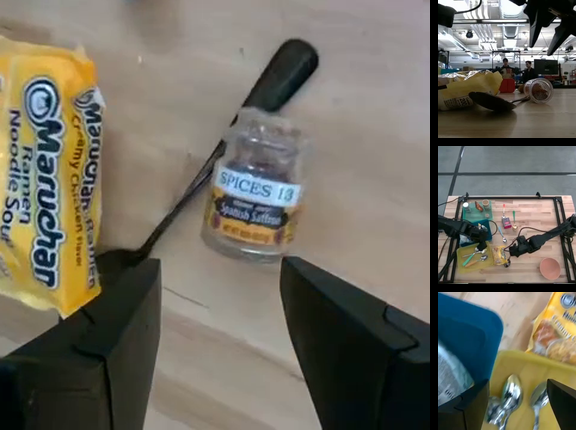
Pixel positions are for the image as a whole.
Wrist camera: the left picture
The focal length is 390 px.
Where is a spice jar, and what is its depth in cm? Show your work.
Location: (253, 200)
Edges: (241, 257), (273, 113)
Apparent size = sqrt((273 - 241)**2 + (257 - 113)**2) = 148 px
Real size ~ 6.2 cm
Depth = focal length * real size / apparent size = 390 * 6.2 / 148 = 16.3 cm
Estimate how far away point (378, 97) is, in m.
0.16
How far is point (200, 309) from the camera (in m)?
0.22
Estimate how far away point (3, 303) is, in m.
0.27
